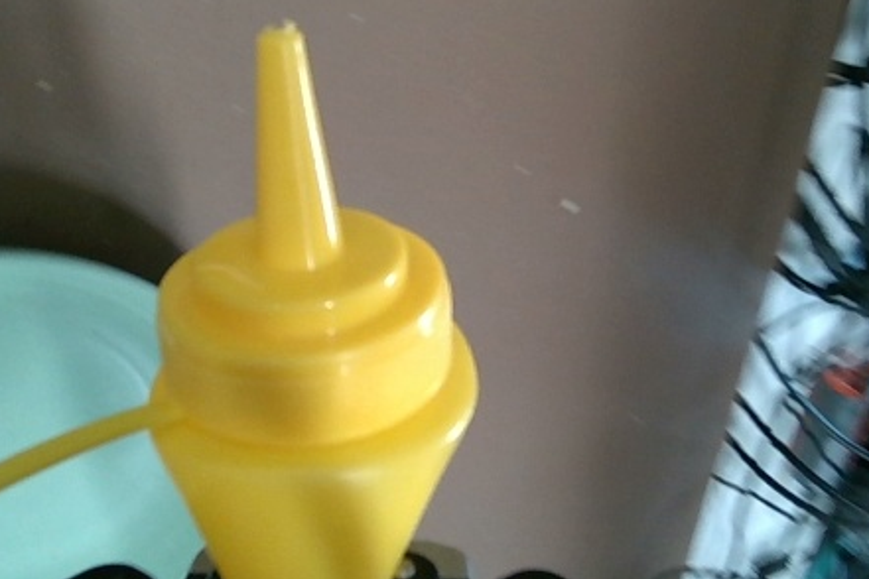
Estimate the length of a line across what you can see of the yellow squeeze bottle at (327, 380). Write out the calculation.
Actual size ≈ 4.5 cm
Edges: (160, 314), (462, 434)
Apparent size = √((462 − 160)² + (434 − 314)²) = 325 px
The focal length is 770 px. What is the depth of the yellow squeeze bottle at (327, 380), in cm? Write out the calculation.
Depth = focal length × actual size / apparent size = 770 × 4.5 / 325 = 10.7 cm
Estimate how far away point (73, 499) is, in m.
0.304
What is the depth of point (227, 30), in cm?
24.8
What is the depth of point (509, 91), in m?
0.305
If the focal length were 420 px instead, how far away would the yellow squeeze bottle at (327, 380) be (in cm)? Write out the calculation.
Depth = focal length × actual size / apparent size = 420 × 4.5 / 325 = 5.8 cm
